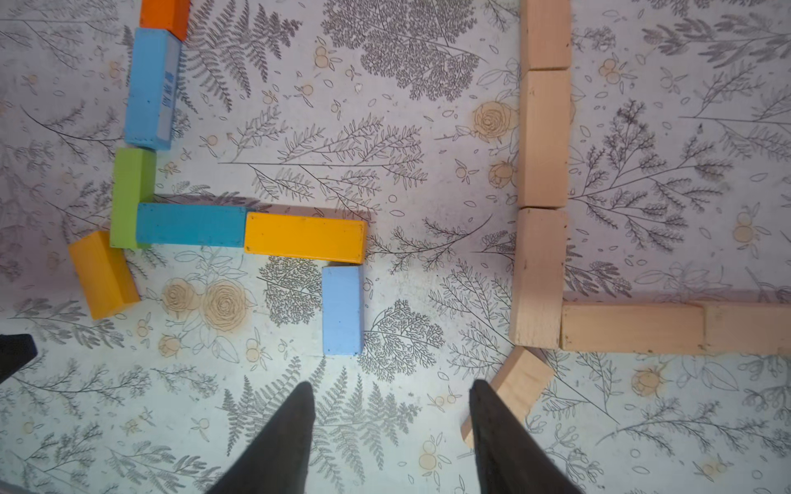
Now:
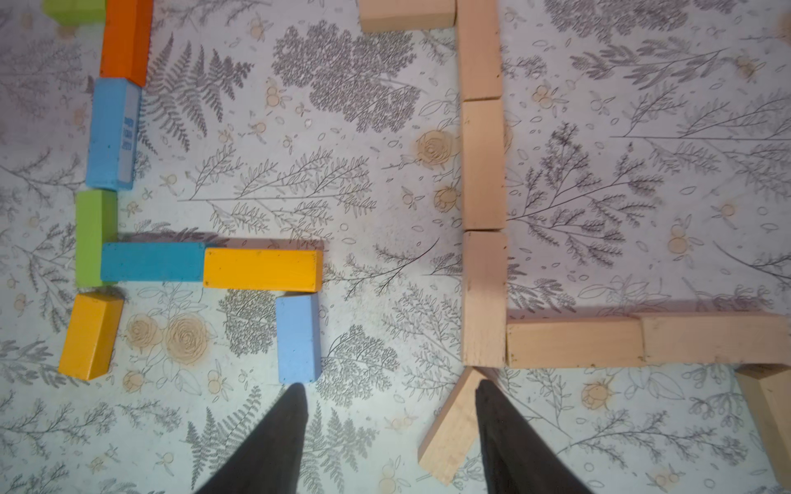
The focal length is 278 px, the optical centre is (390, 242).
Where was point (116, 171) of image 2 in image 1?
[156, 129]
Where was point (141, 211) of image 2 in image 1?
[179, 172]
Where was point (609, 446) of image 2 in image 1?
[657, 433]
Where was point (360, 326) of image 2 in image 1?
[405, 301]
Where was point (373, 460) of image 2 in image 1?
[414, 436]
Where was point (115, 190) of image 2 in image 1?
[153, 149]
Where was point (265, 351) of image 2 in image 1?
[306, 322]
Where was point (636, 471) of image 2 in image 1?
[683, 459]
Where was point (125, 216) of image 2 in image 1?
[162, 176]
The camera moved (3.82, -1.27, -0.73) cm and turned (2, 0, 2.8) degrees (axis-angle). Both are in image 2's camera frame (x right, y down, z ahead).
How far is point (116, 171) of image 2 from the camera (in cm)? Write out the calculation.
In image 1: (156, 129)
Lens distortion: small, but non-square pixels can throw off triangulation
Depth by eye ≈ 23.0 cm
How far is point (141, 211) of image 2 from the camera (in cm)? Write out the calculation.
In image 1: (179, 172)
Lens distortion: small
Corrected for the turn = (179, 172) rotated by (-2, 0, -2.8) degrees = (178, 193)
Parallax in x = 178 - 141 = 37 px
Pixels from centre = 178 - 390 = -212 px
Depth = (focal length × move right - pixels from centre × move ahead) / parallax = (278 × 3.82 - (-212) × (-0.73)) / 37 = (1061.96 - 154.76) / 37 = 907.2 / 37 = 24.5 cm
